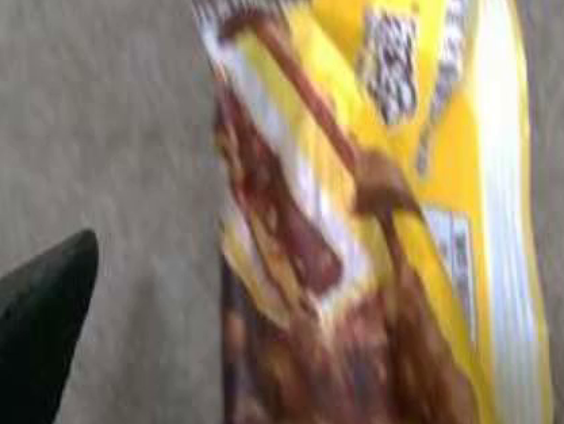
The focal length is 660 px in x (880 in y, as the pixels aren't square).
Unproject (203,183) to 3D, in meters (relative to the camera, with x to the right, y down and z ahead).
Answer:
(-0.016, -0.004, 0.135)

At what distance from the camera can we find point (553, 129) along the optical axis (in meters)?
0.15

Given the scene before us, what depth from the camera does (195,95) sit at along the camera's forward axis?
0.14 m

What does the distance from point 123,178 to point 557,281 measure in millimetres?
91

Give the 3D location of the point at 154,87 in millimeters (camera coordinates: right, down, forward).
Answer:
(-26, -19, 141)

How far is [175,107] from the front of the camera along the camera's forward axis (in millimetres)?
140

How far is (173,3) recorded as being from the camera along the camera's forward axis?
5.78 inches

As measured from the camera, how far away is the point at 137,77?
0.462 ft

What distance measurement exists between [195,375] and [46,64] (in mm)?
58

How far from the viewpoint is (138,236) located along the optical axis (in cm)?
13.1

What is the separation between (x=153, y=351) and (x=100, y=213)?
23 millimetres

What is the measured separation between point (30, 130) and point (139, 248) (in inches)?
1.14

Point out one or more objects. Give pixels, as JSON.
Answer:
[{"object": "yellow snack wrapper", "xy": [363, 275]}]

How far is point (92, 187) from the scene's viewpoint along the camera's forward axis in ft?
0.44

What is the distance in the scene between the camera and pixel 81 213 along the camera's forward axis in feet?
0.43
